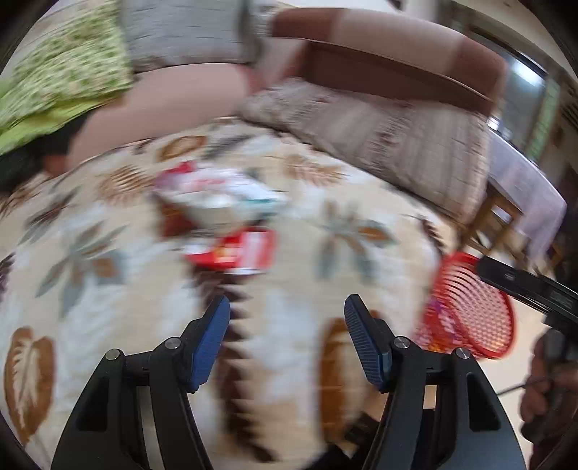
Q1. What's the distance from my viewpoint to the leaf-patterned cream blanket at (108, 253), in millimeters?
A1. 213mm

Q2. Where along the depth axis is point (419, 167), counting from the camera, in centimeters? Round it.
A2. 42cm

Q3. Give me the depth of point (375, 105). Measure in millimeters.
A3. 569mm

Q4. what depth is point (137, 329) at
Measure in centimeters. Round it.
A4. 16cm

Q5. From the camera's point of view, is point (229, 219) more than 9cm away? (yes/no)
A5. yes

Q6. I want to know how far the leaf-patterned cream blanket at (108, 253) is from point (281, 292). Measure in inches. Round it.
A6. 9in

